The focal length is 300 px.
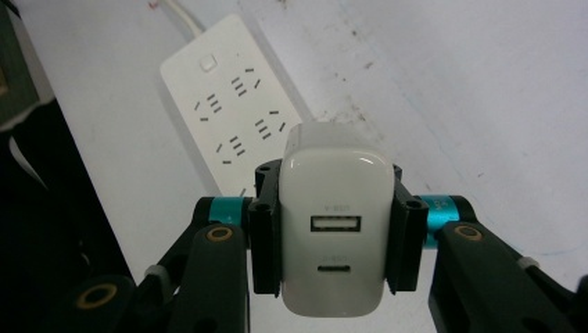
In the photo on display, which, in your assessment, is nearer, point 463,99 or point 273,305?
point 463,99

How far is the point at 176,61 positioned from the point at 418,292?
0.277m

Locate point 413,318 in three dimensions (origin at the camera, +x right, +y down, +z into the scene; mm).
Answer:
(94, 119, 233)

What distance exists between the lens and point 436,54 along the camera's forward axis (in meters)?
0.245

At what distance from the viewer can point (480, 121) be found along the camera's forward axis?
233 mm

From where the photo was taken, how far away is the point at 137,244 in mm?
292

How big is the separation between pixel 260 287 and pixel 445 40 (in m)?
0.249

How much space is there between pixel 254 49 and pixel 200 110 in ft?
0.223

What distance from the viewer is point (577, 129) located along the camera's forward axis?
219mm

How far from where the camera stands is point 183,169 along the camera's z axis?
0.940ft

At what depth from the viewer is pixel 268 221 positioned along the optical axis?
76 millimetres

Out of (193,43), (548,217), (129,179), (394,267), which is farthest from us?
(129,179)

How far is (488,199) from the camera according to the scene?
0.228 m

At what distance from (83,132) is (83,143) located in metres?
0.012

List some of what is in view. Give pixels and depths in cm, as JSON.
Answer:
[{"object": "charger", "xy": [336, 229], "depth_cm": 8.2}]

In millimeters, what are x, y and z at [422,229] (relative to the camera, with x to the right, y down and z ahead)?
(33, 16, 78)

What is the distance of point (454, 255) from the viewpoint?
2.47 inches

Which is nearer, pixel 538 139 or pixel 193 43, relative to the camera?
pixel 538 139
